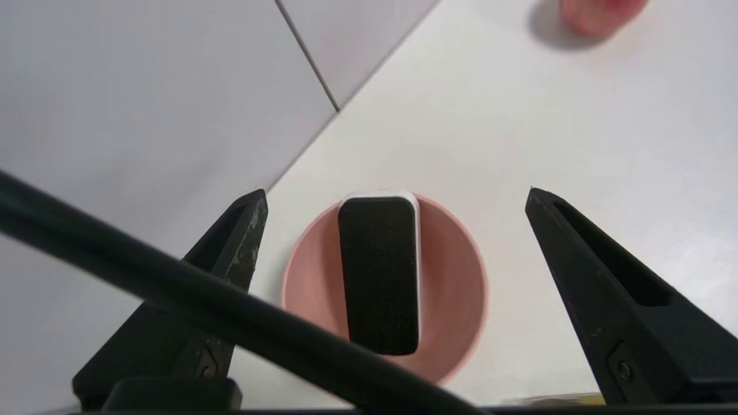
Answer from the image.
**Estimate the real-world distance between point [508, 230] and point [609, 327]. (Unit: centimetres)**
About 25.9 centimetres, straight-line.

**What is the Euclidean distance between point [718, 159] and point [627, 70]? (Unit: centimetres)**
Around 11.0 centimetres, point to point.

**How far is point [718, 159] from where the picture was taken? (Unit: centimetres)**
Depth: 31.0 centimetres.

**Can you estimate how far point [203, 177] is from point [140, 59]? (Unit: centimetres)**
Close to 11.6 centimetres.

